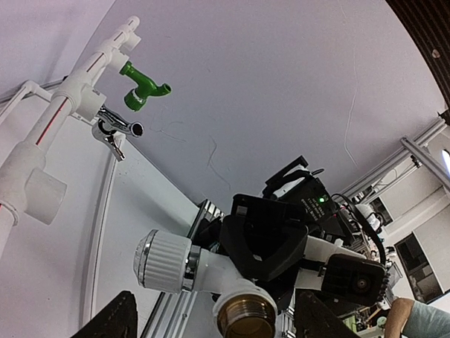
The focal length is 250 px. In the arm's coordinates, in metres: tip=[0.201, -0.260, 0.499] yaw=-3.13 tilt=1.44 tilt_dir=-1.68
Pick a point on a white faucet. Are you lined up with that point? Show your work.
White faucet: pixel (210, 272)
Going straight down, the gripper lands at: (218, 303)
Offset right in the image ≈ 0.015 m, ignoring height (the point only appears left of the landing spot because of the viewpoint)
Offset up in the image ≈ 0.033 m
Image right, in the arm's axes = (cos(yaw), sin(yaw)) = (cos(-3.13), sin(-3.13)) = (-1.000, -0.012)
Image up, in the arm's axes = (-sin(yaw), cos(yaw)) = (0.012, -1.000)
Move = offset right × image right + offset up × image up = 0.015 × (-1.000, -0.012) + 0.033 × (0.012, -1.000) = (-0.015, -0.033) m
Goal = tip + move = (0.201, -0.260) + (-0.015, -0.033) = (0.186, -0.293) m
Length of the move = √((-0.015)² + (-0.033)²) = 0.036 m
Lined up (within 0.02 m)? 0.036 ≥ 0.02, so no
